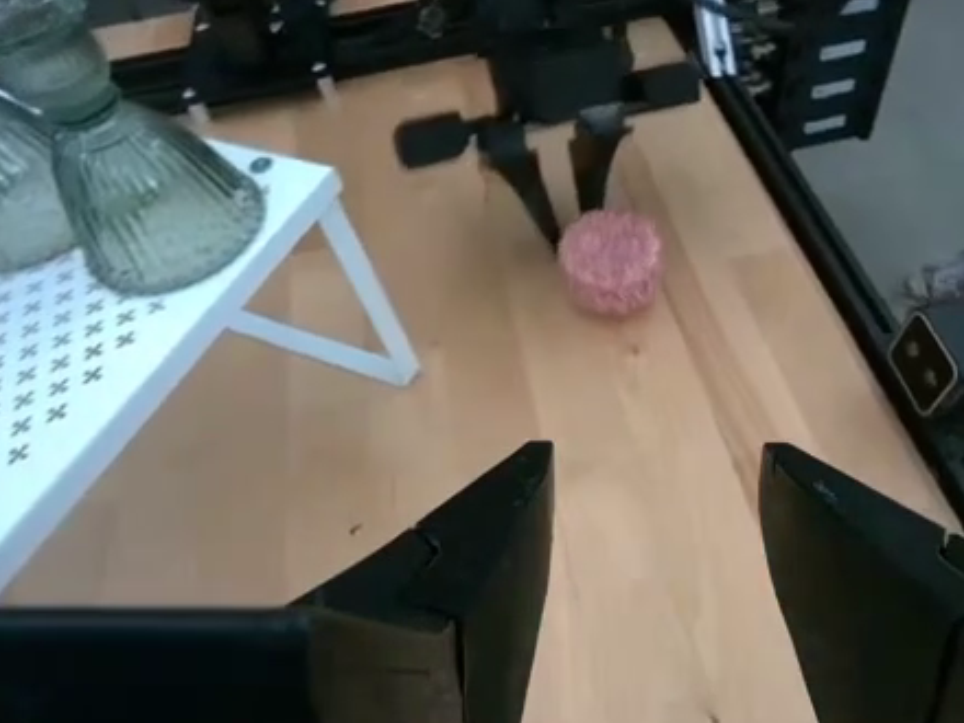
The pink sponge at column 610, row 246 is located 33.1 cm from the end effector's fingertips.
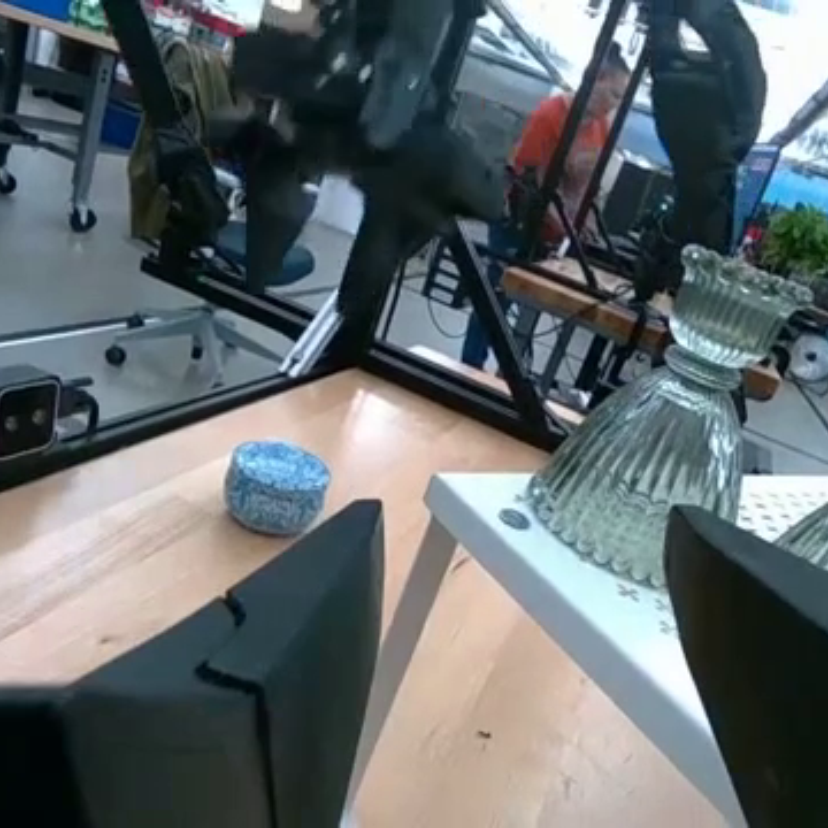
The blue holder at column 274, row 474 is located 35.9 cm from the end effector's fingertips.
